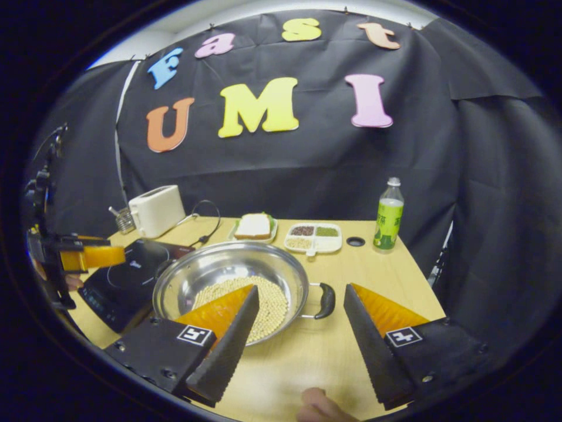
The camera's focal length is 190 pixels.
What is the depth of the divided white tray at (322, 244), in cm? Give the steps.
Actual size ≈ 15.9 cm
Edge pixels: (285, 239), (342, 239)
Size in the image = 342 - 285 = 57 px
Depth = focal length × actual size / size in the image = 190 × 15.9 / 57 = 53.0 cm
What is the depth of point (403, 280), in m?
0.348
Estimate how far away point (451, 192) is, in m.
0.650
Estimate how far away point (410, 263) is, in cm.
39.9
